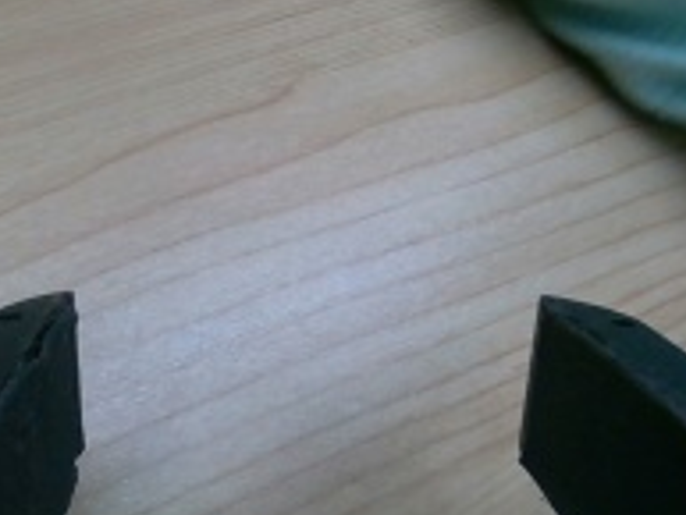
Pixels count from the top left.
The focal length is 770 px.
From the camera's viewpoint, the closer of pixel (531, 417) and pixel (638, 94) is pixel (531, 417).
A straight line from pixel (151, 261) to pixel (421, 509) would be 6.1 centimetres long.
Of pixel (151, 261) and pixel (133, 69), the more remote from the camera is pixel (133, 69).
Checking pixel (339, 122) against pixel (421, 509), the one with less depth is pixel (421, 509).
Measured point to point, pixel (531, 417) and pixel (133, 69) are 10.6 centimetres apart.
